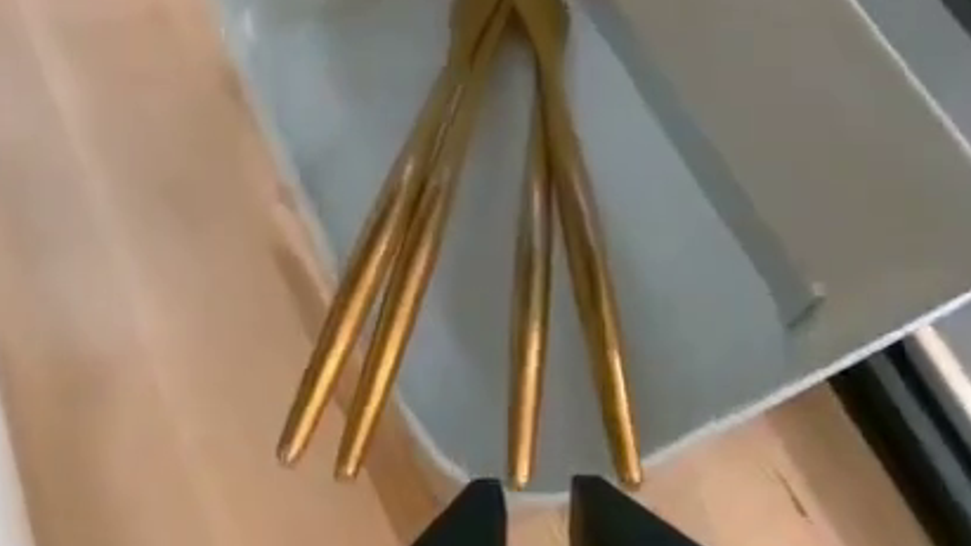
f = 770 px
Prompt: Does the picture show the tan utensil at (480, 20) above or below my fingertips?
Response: above

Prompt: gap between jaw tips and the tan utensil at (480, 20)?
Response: 20 centimeters

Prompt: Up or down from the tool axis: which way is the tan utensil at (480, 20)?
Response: up

